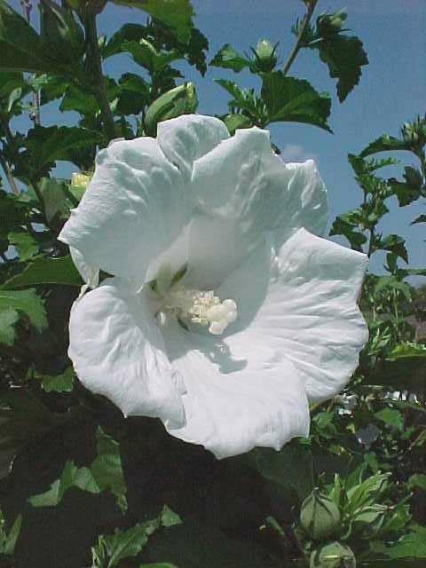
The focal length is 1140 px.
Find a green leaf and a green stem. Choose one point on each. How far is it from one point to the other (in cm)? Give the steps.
Green leaf: at (109, 468), depth ≈ 35.5 cm
Green stem: at (98, 74), depth ≈ 35.6 cm
Difference across the image ≈ 12.3 cm
Depth difference = 35.6 - 35.5 = 0.1 cm
Total distance = √(difference across the image² + depth difference²) = √(12.3² + 0.1²) = 12.3 cm
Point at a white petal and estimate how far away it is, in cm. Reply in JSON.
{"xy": [302, 311], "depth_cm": 36.5}
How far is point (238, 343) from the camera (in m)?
0.37
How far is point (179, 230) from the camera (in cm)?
35.7
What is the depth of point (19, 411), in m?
0.37
